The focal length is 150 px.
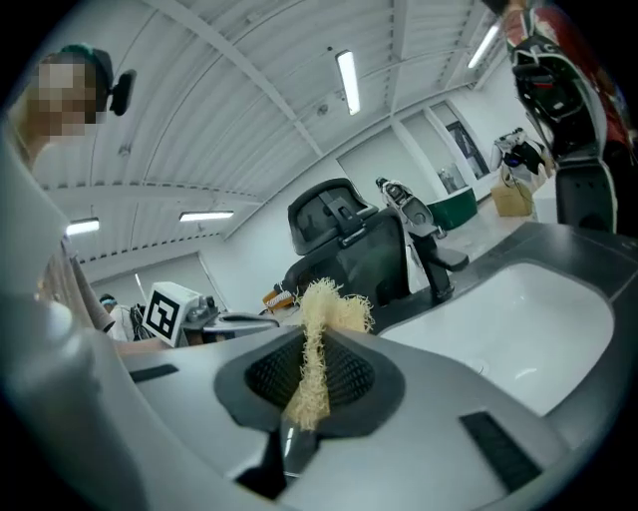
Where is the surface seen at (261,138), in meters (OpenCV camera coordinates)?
(-0.878, -1.819, 1.985)

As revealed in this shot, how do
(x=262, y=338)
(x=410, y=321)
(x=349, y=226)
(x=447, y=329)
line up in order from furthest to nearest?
(x=349, y=226)
(x=410, y=321)
(x=447, y=329)
(x=262, y=338)

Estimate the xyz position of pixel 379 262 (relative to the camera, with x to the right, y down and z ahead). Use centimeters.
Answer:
(25.0, 4.3, 57.5)

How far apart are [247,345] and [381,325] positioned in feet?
1.27

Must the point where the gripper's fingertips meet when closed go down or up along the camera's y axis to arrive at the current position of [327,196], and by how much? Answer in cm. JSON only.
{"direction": "up", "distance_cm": 24.1}

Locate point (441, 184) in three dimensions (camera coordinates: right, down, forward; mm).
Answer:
(2832, -1554, 2681)

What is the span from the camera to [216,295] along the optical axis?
3.76m

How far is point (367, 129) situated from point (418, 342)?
13.531 feet

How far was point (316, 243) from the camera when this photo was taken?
0.47m

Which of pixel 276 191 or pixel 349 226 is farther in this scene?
pixel 276 191

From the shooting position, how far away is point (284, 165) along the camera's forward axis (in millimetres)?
3079

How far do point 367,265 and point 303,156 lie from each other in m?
3.45

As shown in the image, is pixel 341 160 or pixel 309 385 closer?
pixel 309 385

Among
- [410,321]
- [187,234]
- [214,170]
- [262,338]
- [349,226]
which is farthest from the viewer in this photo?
[187,234]

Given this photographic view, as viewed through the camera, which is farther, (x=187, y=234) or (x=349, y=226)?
(x=187, y=234)

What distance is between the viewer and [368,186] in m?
3.26

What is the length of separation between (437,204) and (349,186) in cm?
296.1

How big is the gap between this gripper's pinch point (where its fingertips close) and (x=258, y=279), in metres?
4.59

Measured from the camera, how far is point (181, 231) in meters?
2.89

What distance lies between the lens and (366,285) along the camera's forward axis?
0.58m

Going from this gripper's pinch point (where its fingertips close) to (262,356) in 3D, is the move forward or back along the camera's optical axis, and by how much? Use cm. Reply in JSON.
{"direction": "back", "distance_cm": 4.3}

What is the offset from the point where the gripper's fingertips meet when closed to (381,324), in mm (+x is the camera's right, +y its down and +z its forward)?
(181, 142, 258)

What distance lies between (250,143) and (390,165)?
2.98 m

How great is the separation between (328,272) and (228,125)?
7.453ft

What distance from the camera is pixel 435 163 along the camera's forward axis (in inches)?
105.03

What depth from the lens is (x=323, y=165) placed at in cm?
332.5

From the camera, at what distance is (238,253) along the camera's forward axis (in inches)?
170.78
